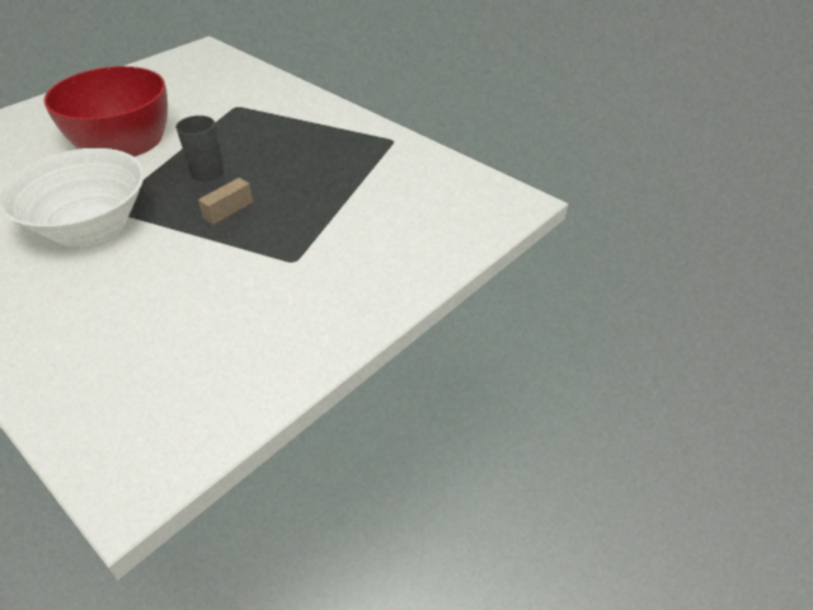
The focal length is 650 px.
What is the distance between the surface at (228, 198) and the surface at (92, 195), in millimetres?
190
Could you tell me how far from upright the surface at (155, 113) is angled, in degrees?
9
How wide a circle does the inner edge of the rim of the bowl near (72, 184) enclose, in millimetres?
162
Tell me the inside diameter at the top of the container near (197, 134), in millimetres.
50
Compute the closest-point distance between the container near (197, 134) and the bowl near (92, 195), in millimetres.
70
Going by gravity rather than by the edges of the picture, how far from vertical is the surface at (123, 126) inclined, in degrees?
8
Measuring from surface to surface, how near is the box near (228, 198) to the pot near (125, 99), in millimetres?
183
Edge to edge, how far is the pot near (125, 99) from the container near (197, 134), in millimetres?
68
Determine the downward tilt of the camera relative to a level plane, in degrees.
44
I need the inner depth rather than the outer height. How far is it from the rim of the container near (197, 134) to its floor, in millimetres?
74
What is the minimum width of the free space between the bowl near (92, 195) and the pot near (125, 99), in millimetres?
58
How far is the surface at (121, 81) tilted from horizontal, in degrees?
81
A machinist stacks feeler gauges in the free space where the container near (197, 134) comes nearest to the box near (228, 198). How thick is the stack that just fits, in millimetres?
63
